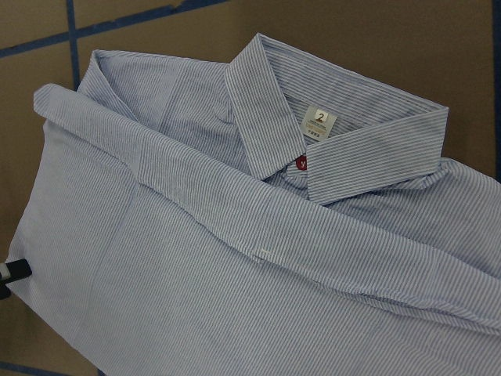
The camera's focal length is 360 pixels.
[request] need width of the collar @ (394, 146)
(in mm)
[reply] 93 mm
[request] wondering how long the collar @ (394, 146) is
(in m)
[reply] 0.172 m
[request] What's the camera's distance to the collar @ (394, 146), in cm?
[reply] 27.0 cm
